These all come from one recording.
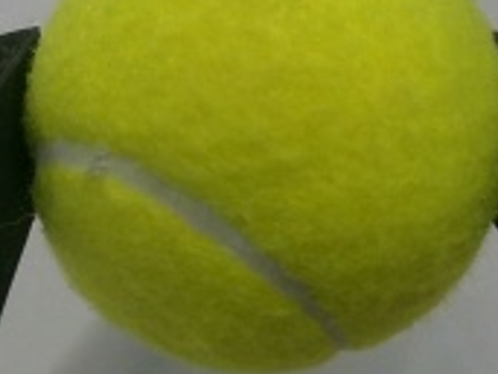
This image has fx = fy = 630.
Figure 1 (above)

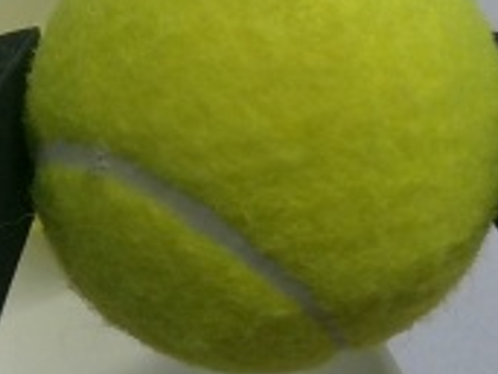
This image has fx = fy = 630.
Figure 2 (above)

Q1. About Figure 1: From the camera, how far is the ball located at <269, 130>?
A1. 2.8 inches

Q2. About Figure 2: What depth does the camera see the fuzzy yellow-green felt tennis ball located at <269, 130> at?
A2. 2.8 inches

